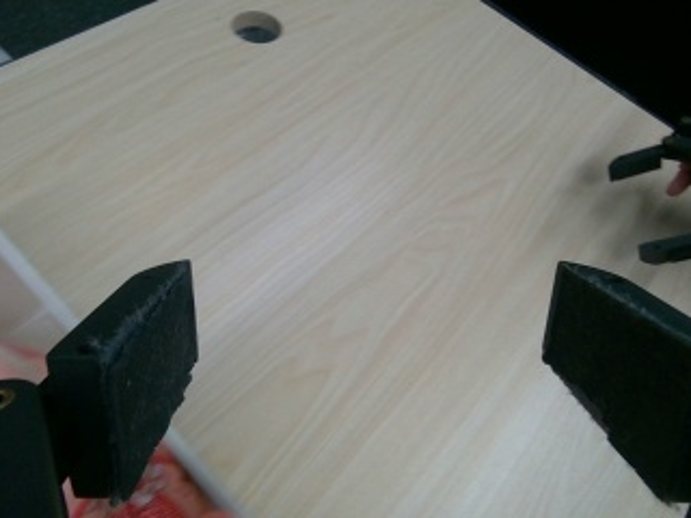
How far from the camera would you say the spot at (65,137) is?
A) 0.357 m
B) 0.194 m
A
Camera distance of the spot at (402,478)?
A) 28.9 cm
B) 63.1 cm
A
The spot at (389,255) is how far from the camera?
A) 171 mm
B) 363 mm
B
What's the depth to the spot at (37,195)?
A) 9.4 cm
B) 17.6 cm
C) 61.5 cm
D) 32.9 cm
D
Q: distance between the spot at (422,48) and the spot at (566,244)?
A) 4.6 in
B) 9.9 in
B
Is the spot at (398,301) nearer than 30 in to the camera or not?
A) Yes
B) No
A
